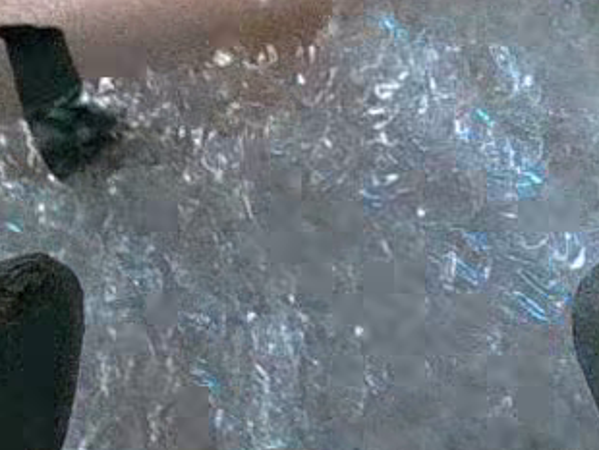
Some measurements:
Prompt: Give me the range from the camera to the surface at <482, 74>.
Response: 141mm

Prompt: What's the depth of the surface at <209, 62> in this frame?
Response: 186mm

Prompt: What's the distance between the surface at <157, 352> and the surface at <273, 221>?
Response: 30mm

